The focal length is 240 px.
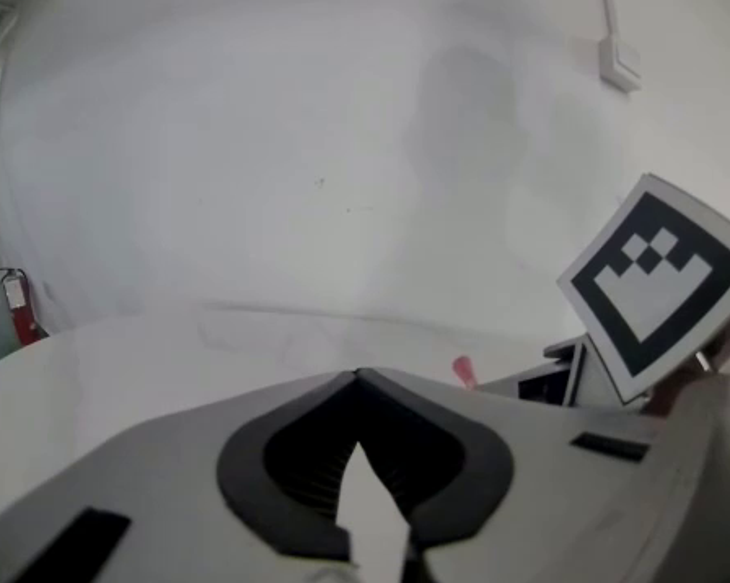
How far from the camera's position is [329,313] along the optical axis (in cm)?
42.5

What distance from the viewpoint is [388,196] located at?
0.371m

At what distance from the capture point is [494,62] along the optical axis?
0.874 ft

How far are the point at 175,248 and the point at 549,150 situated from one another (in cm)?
70.1

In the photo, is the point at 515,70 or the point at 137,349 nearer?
the point at 137,349

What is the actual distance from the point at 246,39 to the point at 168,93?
0.597ft

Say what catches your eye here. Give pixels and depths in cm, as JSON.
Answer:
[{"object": "wall", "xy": [458, 119], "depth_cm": 31.6}]

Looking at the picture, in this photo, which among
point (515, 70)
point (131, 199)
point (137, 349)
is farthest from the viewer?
point (131, 199)

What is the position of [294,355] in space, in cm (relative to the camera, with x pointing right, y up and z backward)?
(-8.7, -8.2, -29.8)

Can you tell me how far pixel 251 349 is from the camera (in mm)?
284

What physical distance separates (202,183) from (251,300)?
0.232 m

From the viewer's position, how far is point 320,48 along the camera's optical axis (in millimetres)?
268

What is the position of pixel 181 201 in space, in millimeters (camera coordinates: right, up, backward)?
(-335, 158, -355)

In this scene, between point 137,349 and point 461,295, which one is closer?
point 137,349

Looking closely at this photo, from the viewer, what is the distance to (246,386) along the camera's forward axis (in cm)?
23.3

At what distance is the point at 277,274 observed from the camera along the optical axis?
408 millimetres

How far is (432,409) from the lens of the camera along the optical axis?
0.253 feet

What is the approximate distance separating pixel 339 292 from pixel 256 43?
462 mm
